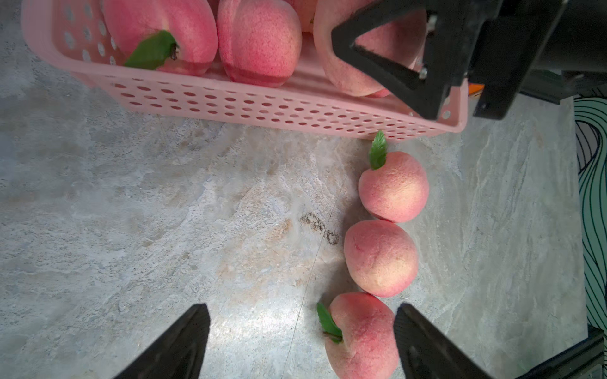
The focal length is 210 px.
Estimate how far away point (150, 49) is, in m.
0.14
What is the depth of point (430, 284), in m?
0.31
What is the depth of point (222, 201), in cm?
21.6
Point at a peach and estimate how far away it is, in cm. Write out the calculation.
Position in the image: (258, 25)
Edges: (219, 43), (301, 43)
Span in the image = 301 - 219 = 82 px
Actual span ~ 7.0 cm
Depth = focal length * actual span / span in the image = 210 * 7.0 / 82 = 17.9 cm
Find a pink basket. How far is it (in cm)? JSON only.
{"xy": [68, 37], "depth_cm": 12.5}
